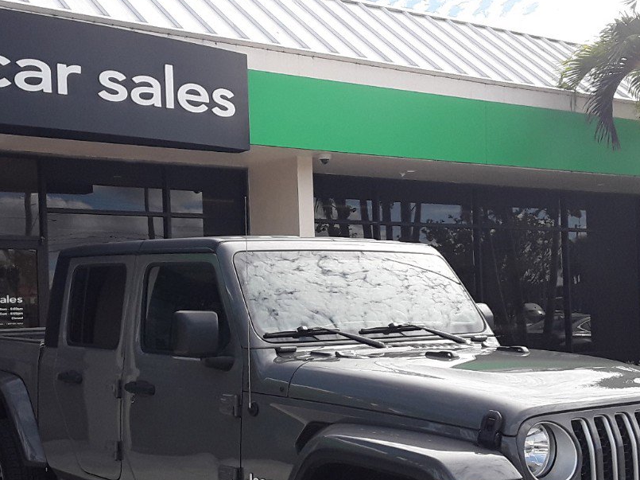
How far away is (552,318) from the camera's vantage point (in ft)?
50.6

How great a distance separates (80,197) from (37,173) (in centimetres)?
55

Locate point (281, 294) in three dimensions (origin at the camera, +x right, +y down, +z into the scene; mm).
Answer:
(-190, 272, 4748)

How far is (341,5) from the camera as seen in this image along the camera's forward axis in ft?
46.0

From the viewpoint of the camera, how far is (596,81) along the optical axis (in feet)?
42.5

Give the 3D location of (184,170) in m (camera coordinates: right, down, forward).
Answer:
(-1.64, -0.83, 11.63)

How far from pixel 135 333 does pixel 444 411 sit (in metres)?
2.13

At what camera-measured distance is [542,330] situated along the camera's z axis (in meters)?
15.2

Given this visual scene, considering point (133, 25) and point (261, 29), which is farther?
point (261, 29)

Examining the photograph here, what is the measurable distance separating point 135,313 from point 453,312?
5.72ft

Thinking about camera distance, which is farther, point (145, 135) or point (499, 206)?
point (499, 206)

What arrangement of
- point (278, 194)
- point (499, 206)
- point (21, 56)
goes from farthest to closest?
point (499, 206) → point (278, 194) → point (21, 56)

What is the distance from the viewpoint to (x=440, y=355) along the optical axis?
14.9ft

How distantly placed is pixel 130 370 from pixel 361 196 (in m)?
8.24

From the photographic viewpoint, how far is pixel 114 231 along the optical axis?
1099 centimetres

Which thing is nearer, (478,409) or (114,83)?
(478,409)

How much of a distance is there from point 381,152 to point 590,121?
150 inches

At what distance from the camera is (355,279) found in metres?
5.07

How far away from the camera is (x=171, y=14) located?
431 inches

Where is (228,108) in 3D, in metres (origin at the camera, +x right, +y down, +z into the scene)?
(-0.94, -1.34, 9.94)

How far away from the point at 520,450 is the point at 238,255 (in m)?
1.89

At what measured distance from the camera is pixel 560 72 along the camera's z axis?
14.9 meters

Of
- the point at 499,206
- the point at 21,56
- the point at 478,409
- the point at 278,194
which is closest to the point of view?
the point at 478,409
